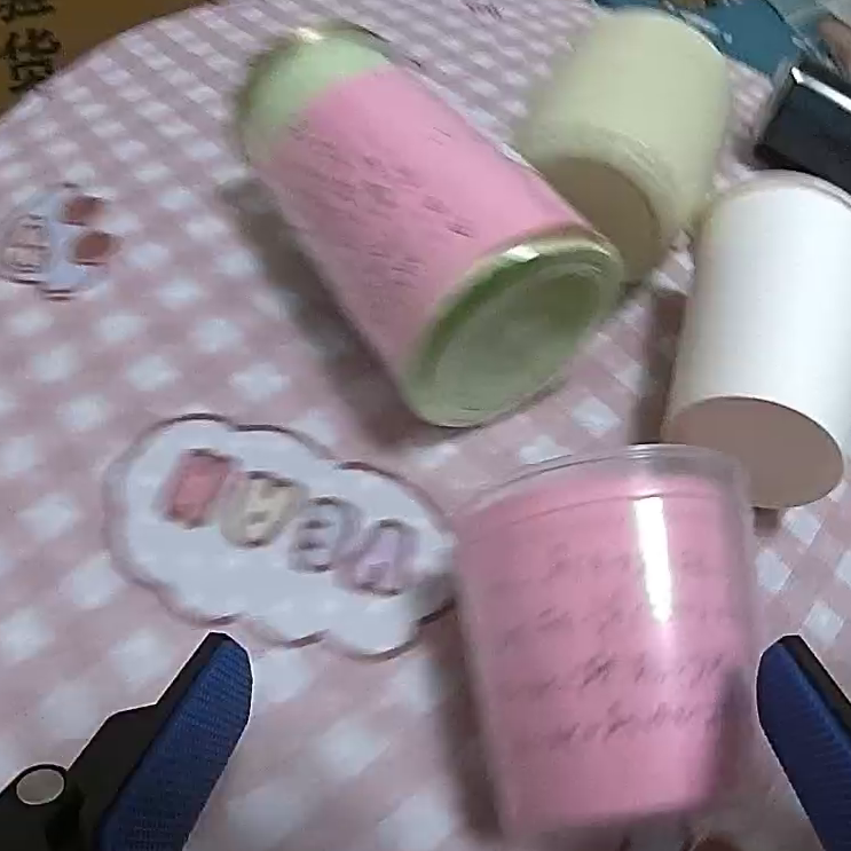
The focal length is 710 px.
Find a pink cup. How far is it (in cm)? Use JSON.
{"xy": [607, 609], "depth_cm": 11.8}
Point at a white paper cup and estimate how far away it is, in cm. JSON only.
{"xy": [792, 268], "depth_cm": 18.8}
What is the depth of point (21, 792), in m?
0.06
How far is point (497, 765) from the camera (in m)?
0.13
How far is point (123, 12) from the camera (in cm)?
72.3
